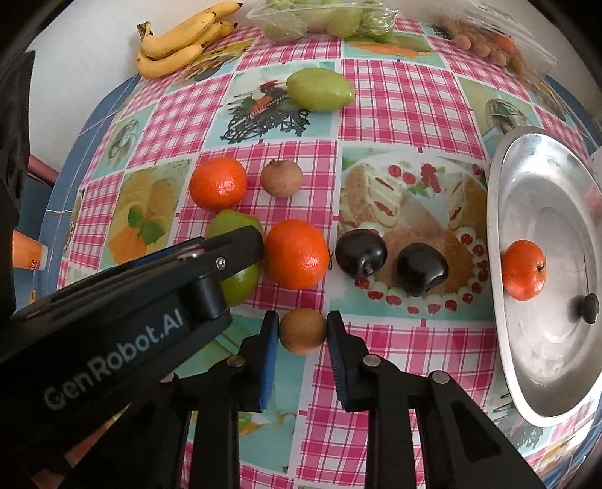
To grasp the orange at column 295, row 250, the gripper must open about three centimetres.
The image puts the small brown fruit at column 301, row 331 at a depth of eleven centimetres.
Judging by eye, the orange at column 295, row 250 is eleven centimetres from the camera.
